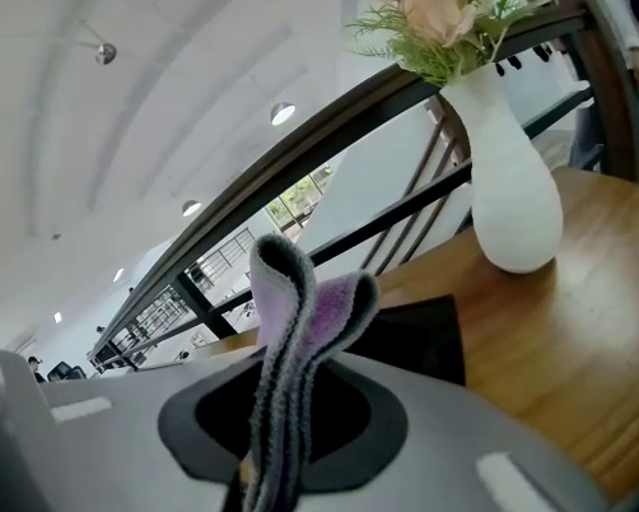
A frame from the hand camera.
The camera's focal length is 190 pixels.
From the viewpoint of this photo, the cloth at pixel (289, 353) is 8 cm away.
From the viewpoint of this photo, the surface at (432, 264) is 29 cm away.
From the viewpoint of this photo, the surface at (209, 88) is 268 cm away.
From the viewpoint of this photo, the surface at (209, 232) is 42 cm away.
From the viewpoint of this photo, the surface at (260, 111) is 413 cm away.
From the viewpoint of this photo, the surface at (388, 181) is 181 cm away.
